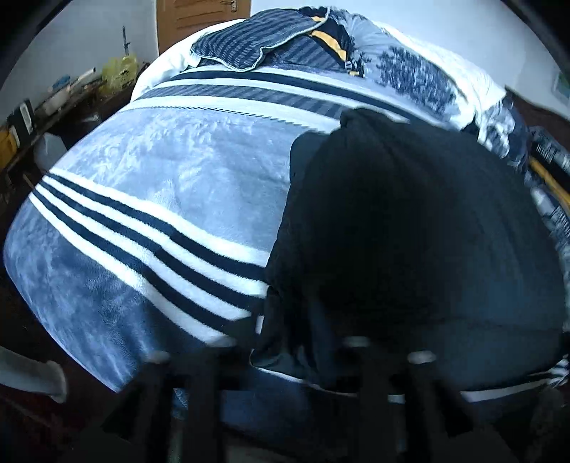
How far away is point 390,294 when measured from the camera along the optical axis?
0.403 ft

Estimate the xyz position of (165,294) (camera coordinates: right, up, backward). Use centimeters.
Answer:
(-10.3, -4.2, -16.5)

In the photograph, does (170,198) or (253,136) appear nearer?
(170,198)

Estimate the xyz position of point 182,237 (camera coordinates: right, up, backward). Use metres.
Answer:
(-0.099, 0.007, -0.196)

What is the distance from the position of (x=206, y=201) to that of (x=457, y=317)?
9.80 inches

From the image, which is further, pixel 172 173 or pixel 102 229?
pixel 172 173

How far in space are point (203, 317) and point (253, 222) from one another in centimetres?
10.0

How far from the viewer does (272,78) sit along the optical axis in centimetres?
47.5

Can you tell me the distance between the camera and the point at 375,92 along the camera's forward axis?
1.686 ft

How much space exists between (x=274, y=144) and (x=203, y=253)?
183 mm

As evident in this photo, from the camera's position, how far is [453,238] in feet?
0.426

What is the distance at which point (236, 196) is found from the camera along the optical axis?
22.6 centimetres

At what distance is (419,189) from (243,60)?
0.693 metres

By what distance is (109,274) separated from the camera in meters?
0.162

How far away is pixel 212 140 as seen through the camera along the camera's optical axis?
0.921ft

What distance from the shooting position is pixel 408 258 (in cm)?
12.6

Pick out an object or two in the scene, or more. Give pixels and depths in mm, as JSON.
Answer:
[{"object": "black garment", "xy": [410, 228], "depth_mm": 134}, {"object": "striped blanket", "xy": [171, 185], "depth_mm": 230}]

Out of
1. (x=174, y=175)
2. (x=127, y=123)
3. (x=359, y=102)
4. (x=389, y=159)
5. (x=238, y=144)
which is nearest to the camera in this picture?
(x=389, y=159)
